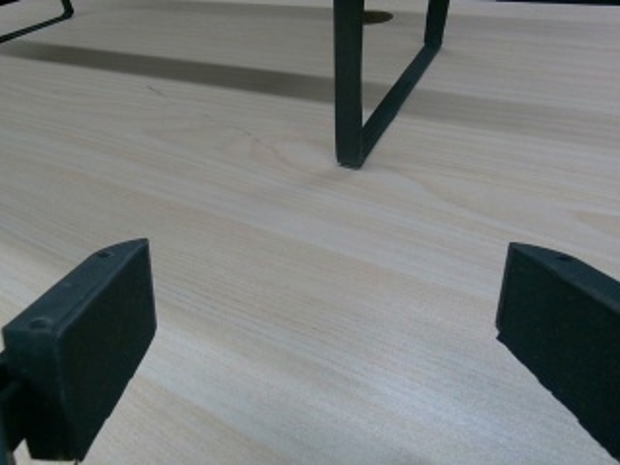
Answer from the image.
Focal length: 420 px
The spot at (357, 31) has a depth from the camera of 12.8 centimeters.
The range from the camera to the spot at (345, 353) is 10.2 centimeters.
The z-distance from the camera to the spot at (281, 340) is 10.5 centimeters.
